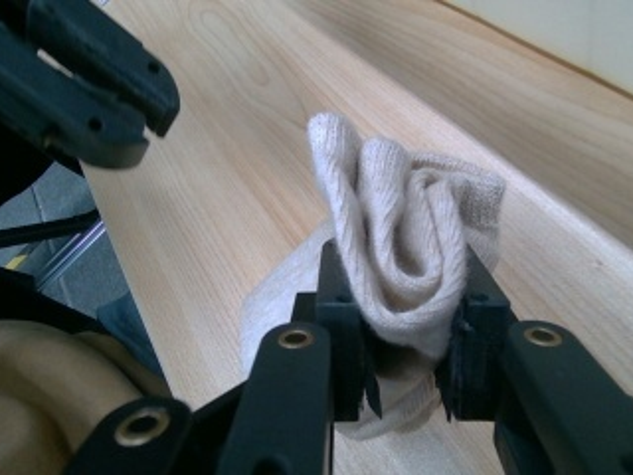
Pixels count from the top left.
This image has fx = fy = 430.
Question: Need depth of the spot at x=76, y=46 from the camera.
Answer: It's about 10.7 cm away.

Question: please estimate depth for the spot at x=200, y=119
Answer: Approximately 25.6 cm.

Question: Which of the spot at x=511, y=151 and the spot at x=495, y=307 is at the greater distance from the camera?
Answer: The spot at x=511, y=151 sits farther back.

